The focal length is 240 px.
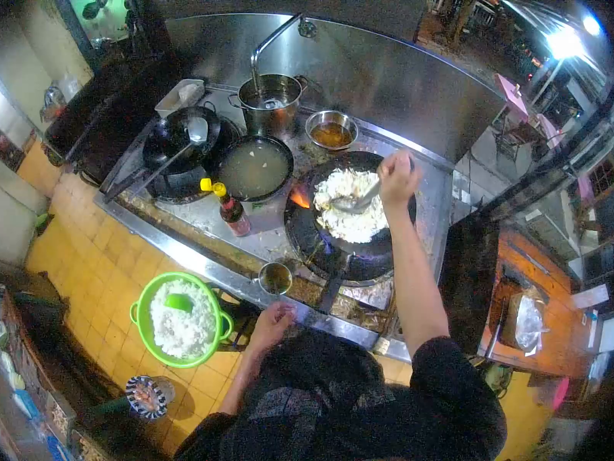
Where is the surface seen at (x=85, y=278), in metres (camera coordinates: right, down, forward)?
(-1.856, 0.422, 1.301)

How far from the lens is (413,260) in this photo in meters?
0.367

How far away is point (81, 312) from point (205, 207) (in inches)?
68.52

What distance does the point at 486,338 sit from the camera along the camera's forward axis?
0.571 meters

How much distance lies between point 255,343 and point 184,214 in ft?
2.000

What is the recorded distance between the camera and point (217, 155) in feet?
2.723

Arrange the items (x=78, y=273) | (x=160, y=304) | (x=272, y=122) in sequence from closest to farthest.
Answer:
1. (x=160, y=304)
2. (x=272, y=122)
3. (x=78, y=273)

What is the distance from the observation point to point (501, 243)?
2.277 ft

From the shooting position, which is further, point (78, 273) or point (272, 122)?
point (78, 273)

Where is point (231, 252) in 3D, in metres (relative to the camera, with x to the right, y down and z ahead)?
(-0.271, 0.079, 0.821)

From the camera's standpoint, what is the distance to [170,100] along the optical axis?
2.986 feet

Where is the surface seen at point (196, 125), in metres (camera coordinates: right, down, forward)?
(-0.455, -0.444, 0.842)

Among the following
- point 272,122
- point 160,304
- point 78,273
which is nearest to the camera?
point 160,304

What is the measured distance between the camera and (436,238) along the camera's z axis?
32.09 inches

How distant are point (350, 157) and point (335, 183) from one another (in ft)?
0.474

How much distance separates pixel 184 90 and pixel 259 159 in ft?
2.175

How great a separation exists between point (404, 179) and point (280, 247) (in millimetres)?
537

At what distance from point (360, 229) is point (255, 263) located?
379 mm

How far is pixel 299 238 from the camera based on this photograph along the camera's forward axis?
77.6cm

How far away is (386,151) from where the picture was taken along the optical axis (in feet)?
3.108

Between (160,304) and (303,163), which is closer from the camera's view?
(160,304)

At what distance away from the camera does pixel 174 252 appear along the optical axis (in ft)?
2.472
